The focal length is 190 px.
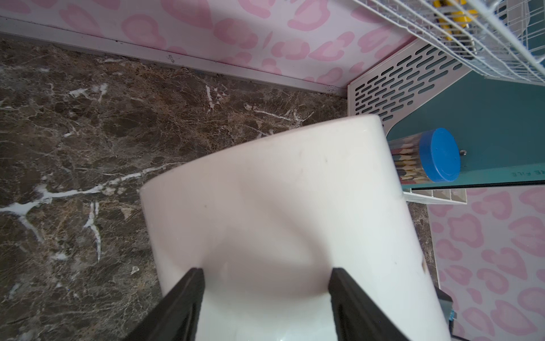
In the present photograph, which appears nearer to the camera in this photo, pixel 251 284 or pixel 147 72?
pixel 251 284

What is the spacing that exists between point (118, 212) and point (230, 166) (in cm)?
24.7

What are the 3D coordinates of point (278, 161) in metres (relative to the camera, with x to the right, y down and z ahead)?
(0.006, -0.004, 0.088)

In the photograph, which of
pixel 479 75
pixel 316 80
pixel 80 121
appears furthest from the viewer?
pixel 316 80

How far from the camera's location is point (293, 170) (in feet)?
0.29

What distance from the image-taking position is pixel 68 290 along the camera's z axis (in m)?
0.23

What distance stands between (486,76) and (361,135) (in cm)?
30.8

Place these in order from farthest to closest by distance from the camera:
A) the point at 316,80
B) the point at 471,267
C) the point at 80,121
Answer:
the point at 471,267
the point at 316,80
the point at 80,121

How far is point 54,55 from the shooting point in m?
0.24

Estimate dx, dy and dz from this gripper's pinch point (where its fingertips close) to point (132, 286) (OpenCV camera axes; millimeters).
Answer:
(-175, 92, 154)

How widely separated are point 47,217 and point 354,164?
0.33 meters

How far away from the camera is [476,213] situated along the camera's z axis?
1.814ft

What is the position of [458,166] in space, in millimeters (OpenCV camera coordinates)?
(254, -5, 251)

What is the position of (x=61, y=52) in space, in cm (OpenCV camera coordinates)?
(-26.3, -14.2, 24.4)

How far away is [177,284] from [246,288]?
0.03 meters

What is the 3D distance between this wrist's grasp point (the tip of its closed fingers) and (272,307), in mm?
12

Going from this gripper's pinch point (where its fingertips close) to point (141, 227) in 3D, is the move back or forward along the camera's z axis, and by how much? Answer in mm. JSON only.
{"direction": "forward", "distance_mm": 165}

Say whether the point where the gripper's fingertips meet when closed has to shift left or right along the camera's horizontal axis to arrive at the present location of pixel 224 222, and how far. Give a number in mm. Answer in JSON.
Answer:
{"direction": "left", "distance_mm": 20}

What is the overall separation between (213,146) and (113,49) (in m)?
0.18

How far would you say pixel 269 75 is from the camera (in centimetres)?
37.2

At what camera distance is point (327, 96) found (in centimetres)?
43.0

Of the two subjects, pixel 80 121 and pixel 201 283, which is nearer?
pixel 201 283

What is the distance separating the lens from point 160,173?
0.902 ft

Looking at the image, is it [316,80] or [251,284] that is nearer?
[251,284]

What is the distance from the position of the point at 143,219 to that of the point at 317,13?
1.227ft

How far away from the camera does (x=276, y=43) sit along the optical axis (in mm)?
323

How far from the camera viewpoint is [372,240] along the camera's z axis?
94 millimetres
